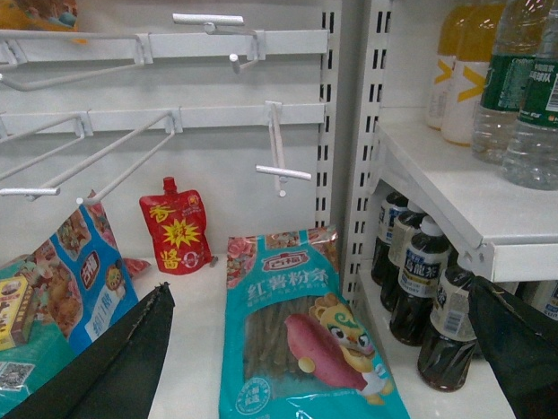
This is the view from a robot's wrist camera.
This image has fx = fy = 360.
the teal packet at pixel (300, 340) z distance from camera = 0.434 metres
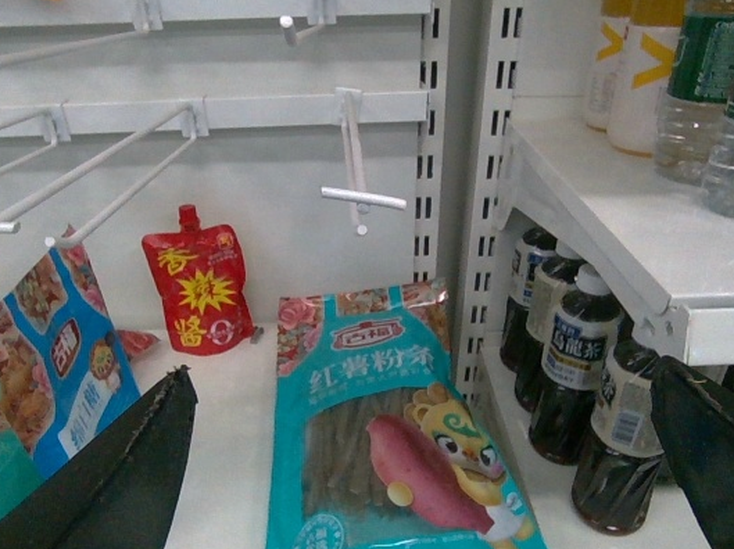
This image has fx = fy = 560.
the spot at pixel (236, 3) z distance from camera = 0.480 metres
